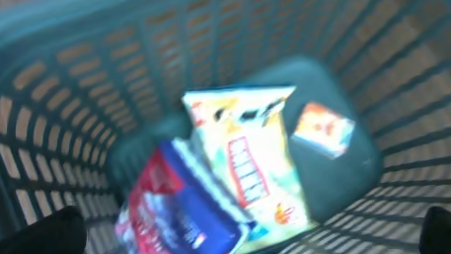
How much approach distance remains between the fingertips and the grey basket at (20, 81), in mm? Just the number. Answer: 149
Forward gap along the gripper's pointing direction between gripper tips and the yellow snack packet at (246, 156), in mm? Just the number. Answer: 268
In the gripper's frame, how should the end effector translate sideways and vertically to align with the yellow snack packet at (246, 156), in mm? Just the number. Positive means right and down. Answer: [-1, 158]
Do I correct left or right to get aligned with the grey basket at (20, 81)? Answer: left
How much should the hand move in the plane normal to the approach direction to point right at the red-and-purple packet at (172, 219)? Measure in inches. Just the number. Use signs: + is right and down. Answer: [-2.9, 6.3]
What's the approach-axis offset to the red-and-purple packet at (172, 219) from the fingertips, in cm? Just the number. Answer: 16.3
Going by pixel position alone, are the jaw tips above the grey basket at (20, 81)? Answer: no
